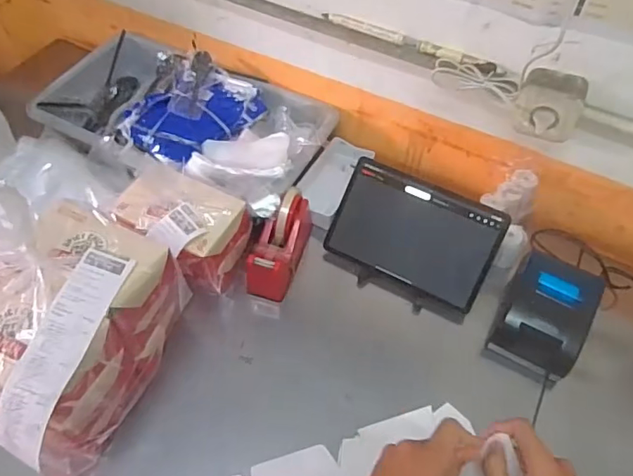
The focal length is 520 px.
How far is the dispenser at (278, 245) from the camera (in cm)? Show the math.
Edge pixels: (298, 189), (252, 295)
Actual span ≈ 18.1 cm
Apparent span = √((298 − 252)² + (295 − 189)²) = 116 px
Depth = focal length × actual span / apparent span = 520 × 18.1 / 116 = 81.1 cm
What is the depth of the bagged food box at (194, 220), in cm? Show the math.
Edge pixels: (127, 186), (232, 281)
Actual span ≈ 21.6 cm
Apparent span = √((232 − 127)² + (281 − 186)²) = 142 px
Depth = focal length × actual span / apparent span = 520 × 21.6 / 142 = 79.1 cm
